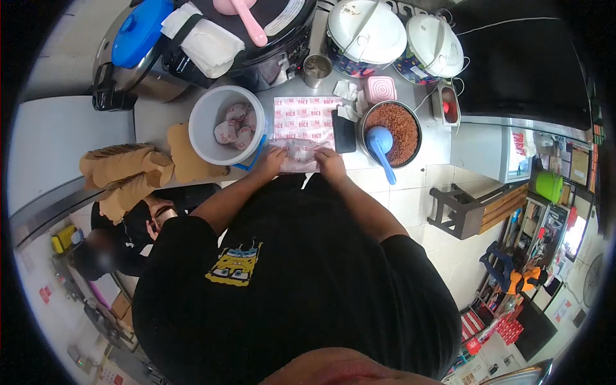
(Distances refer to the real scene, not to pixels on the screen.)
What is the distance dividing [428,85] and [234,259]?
0.912 meters

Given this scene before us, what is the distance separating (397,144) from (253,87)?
0.536 metres

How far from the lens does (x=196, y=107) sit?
0.439 m

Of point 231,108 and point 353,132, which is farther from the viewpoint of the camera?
point 353,132

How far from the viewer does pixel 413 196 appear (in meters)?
1.689

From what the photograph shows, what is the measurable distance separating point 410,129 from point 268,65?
0.523 m

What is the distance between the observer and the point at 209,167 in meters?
0.687

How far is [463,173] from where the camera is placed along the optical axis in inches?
59.40

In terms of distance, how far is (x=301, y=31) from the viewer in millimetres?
334

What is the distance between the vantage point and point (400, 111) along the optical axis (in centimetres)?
58.8

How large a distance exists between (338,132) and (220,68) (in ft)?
1.663

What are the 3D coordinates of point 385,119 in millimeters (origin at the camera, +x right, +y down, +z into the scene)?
(254, -236, 599)

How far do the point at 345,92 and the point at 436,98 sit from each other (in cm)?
42.8

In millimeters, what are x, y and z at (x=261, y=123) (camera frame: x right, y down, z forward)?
(-125, -169, 474)

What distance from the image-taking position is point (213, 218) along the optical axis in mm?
437

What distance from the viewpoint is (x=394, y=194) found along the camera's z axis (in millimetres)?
1674

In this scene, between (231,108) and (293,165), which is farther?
(293,165)

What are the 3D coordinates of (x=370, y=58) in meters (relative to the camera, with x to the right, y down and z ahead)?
(0.170, -0.373, 0.449)

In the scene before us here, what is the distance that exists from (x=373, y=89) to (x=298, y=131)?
319 mm

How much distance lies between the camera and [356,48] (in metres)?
0.425
